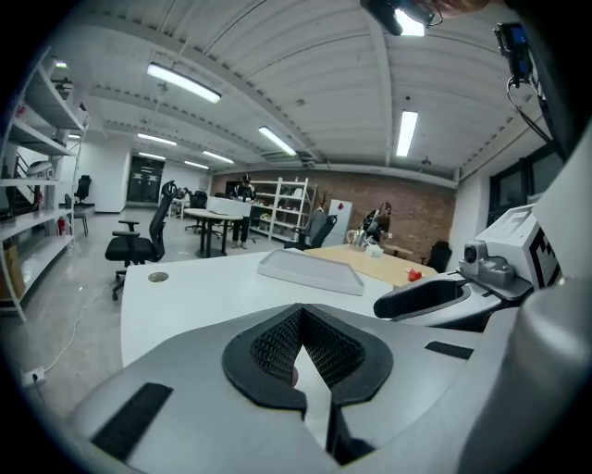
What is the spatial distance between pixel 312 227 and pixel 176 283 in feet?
11.604

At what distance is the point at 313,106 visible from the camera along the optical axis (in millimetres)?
1876

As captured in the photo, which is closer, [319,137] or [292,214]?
[319,137]

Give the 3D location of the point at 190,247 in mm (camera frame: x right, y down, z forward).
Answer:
(-2080, 239, 2251)

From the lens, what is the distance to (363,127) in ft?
6.972

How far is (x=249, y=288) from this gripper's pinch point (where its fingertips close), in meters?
0.297

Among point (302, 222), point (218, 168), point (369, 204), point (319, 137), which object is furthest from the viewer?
point (218, 168)

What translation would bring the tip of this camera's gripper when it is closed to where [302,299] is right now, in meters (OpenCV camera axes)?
(-0.003, 0.119, 0.245)

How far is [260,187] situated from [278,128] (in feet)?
9.029

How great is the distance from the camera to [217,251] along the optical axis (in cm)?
240.1

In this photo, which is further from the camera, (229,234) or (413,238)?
(229,234)

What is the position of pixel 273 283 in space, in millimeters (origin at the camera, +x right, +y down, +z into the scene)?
(-80, 147, 405)

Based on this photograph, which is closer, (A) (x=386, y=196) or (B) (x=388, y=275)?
(B) (x=388, y=275)

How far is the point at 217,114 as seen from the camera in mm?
2244

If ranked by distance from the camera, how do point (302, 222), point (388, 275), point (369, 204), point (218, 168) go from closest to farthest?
point (388, 275), point (369, 204), point (302, 222), point (218, 168)

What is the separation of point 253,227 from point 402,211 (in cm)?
443.2

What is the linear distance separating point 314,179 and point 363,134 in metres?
2.059

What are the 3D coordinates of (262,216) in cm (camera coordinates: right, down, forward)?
(-126.1, -63.2, 456.5)

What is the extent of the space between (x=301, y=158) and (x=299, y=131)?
3.746 feet

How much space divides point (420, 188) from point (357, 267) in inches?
141.92

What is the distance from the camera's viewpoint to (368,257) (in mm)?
1112

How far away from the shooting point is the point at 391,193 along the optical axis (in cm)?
316.2

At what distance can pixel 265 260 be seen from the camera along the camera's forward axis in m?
0.526

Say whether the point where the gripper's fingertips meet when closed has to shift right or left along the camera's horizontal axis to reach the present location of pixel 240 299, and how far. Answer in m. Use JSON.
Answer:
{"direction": "left", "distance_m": 0.148}

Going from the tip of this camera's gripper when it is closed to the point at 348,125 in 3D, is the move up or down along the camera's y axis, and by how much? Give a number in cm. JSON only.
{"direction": "up", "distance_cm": 214.6}

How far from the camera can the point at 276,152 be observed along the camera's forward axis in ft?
12.632

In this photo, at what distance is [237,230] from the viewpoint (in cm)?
311.8
